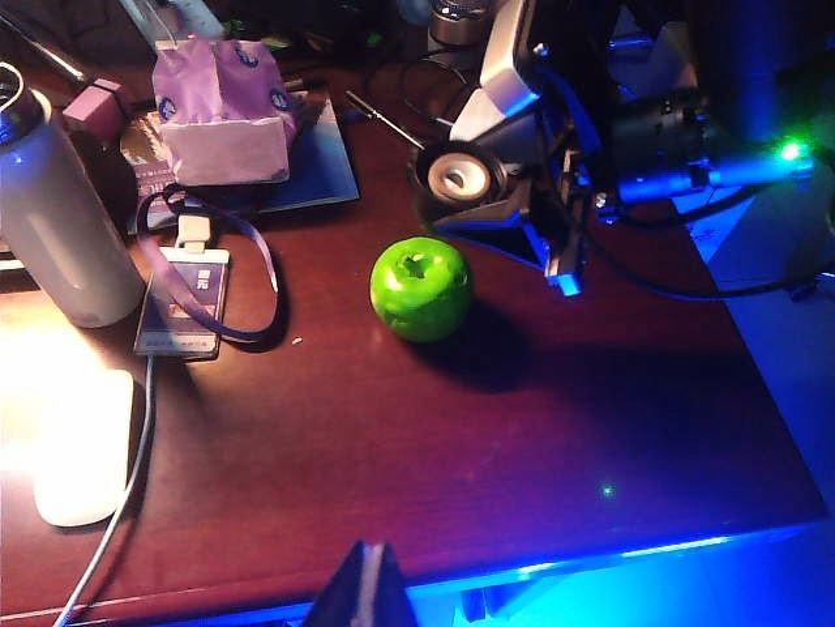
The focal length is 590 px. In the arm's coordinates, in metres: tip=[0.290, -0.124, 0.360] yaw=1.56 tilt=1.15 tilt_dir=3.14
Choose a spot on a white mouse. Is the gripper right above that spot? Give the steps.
White mouse: pixel (78, 446)
Spot straight below the gripper: below the image
Gap right in the image ≈ -0.229 m
Gap up in the image ≈ 0.143 m
Image right, in the arm's axes = (cos(yaw), sin(yaw)) = (cos(1.56), sin(1.56)) = (0.011, 1.000)
Image up, in the arm's axes = (-sin(yaw), cos(yaw)) = (-1.000, 0.011)
Move = gap right · image right + gap up · image up = -0.229 · (0.011, 1.000) + 0.143 · (-1.000, 0.011) = (-0.146, -0.227) m
New position = tip + move = (0.290, -0.124) + (-0.146, -0.227) = (0.144, -0.351) m
Length of the move = √((-0.146)² + (-0.227)²) = 0.270 m
Lined up (within 0.02 m)? 0.270 ≥ 0.02, so no
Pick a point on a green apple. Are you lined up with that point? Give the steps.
Green apple: pixel (420, 289)
Spot straight below the gripper: below the image
Gap right in the image ≈ 0.002 m
Gap up in the image ≈ 0.250 m
Image right, in the arm's axes = (cos(yaw), sin(yaw)) = (cos(1.56), sin(1.56)) = (0.011, 1.000)
Image up, in the arm's axes = (-sin(yaw), cos(yaw)) = (-1.000, 0.011)
Move = gap right · image right + gap up · image up = 0.002 · (0.011, 1.000) + 0.250 · (-1.000, 0.011) = (-0.250, 0.005) m
New position = tip + move = (0.290, -0.124) + (-0.250, 0.005) = (0.040, -0.119) m
Length of the move = √((-0.250)² + 0.005²) = 0.250 m
Lined up (within 0.02 m)? 0.250 ≥ 0.02, so no
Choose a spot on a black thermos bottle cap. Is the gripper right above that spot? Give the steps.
Black thermos bottle cap: pixel (455, 176)
Spot straight below the gripper: below the image
Gap right in the image ≈ 0.024 m
Gap up in the image ≈ 0.280 m
Image right, in the arm's axes = (cos(yaw), sin(yaw)) = (cos(1.56), sin(1.56)) = (0.011, 1.000)
Image up, in the arm's axes = (-sin(yaw), cos(yaw)) = (-1.000, 0.011)
Move = gap right · image right + gap up · image up = 0.024 · (0.011, 1.000) + 0.280 · (-1.000, 0.011) = (-0.280, 0.027) m
New position = tip + move = (0.290, -0.124) + (-0.280, 0.027) = (0.010, -0.097) m
Length of the move = √((-0.280)² + 0.027²) = 0.281 m
Lined up (within 0.02 m)? 0.281 ≥ 0.02, so no
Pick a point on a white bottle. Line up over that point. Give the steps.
White bottle: pixel (59, 222)
Spot straight below the gripper: below the image
Gap right in the image ≈ -0.230 m
Gap up in the image ≈ 0.245 m
Image right, in the arm's axes = (cos(yaw), sin(yaw)) = (cos(1.56), sin(1.56)) = (0.011, 1.000)
Image up, in the arm's axes = (-sin(yaw), cos(yaw)) = (-1.000, 0.011)
Move = gap right · image right + gap up · image up = -0.230 · (0.011, 1.000) + 0.245 · (-1.000, 0.011) = (-0.248, -0.227) m
New position = tip + move = (0.290, -0.124) + (-0.248, -0.227) = (0.042, -0.351) m
Length of the move = √((-0.248)² + (-0.227)²) = 0.336 m
Lined up before the move (within 0.02 m)? 0.336 ≥ 0.02, so no
